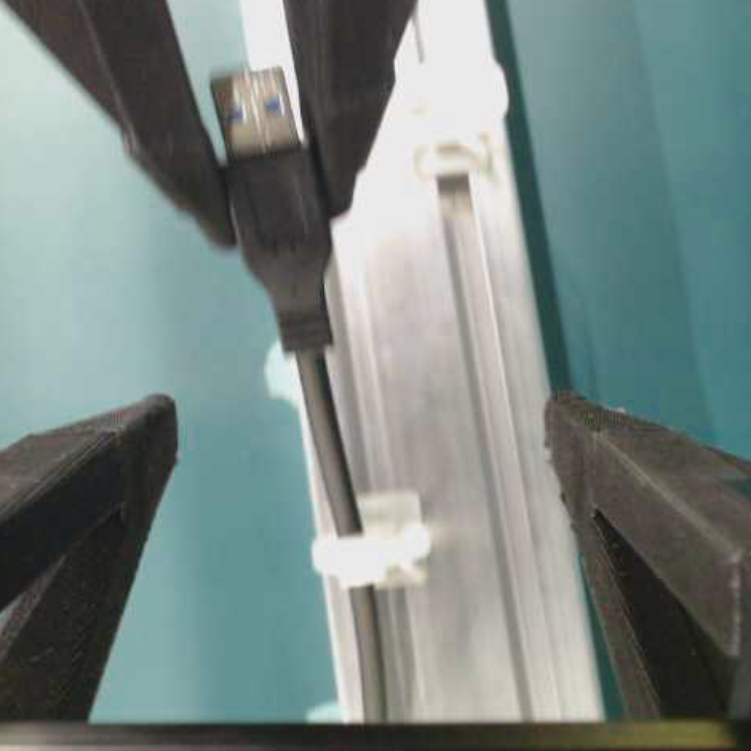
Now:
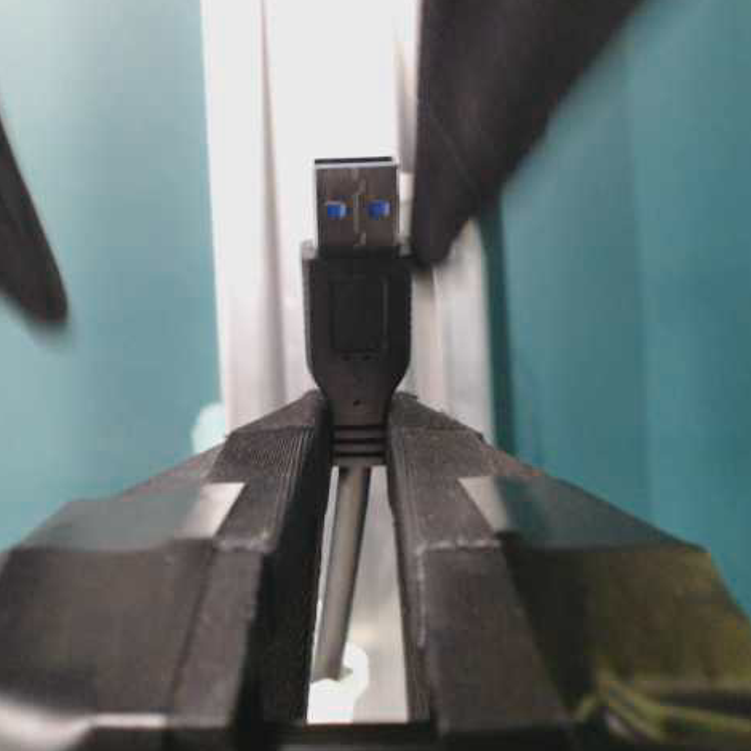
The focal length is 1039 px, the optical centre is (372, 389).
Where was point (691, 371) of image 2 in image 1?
[726, 260]
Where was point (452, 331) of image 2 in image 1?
[490, 229]
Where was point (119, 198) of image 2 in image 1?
hidden
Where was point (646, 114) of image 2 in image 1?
[657, 27]
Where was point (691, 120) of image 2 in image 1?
[700, 28]
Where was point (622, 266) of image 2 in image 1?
[649, 168]
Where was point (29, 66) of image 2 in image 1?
hidden
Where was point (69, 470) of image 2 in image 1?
hidden
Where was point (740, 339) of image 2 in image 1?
out of view
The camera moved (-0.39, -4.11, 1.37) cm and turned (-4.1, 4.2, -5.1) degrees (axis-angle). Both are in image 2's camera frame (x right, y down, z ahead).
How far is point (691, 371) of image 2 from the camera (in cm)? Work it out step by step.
Match in image 1: (726, 260)
Lens distortion: small
Without the rotation = (726, 260) rotated by (4.1, -4.2, 5.1) degrees = (659, 216)
Shift in y = 216 − 371 = -155 px
Pixels from centre = 216 − 389 = -173 px
Depth = (focal length × move down − pixels from centre × move ahead) / shift = (1039 × (-4.11) − (-173) × 1.37) / (-155) = (-4270.29 − (-237.01)) / (-155) = -4033.28 / (-155) = 26.0 cm
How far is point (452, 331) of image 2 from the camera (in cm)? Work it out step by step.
Match in image 1: (490, 229)
Lens distortion: small
Without the rotation = (490, 229) rotated by (4.1, -4.2, 5.1) degrees = (432, 161)
Shift in y = 161 − 331 = -170 px
Pixels from centre = 161 − 389 = -228 px
Depth = (focal length × move down − pixels from centre × move ahead) / shift = (1039 × (-4.11) − (-228) × 1.37) / (-170) = (-4270.29 − (-312.36)) / (-170) = -3957.93 / (-170) = 23.3 cm
